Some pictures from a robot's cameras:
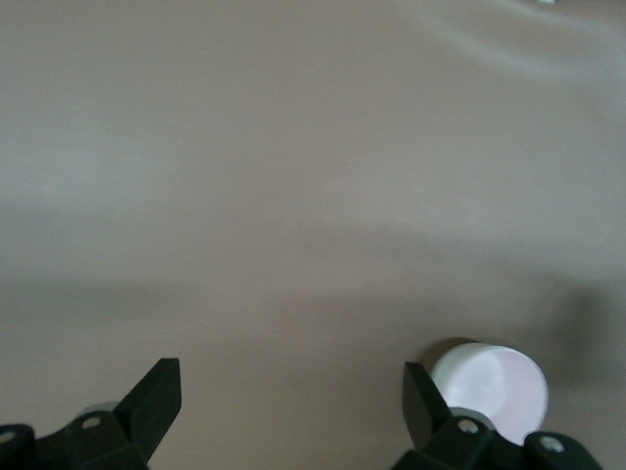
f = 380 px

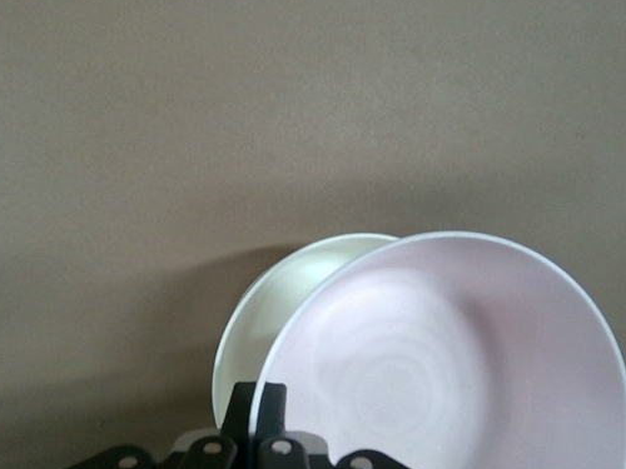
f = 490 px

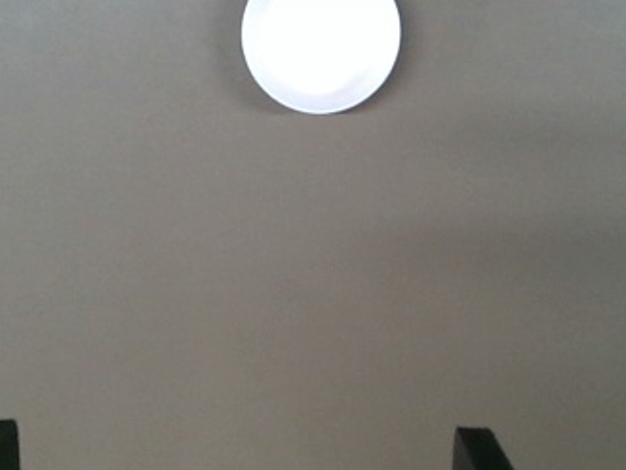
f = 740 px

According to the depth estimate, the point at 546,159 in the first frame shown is 17.3 inches from the camera.
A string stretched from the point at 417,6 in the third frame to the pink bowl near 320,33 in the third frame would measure 3.2 inches.
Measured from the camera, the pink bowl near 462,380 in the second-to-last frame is 8.4 inches away.
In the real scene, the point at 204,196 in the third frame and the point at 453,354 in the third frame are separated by 10.2 inches, point to point.
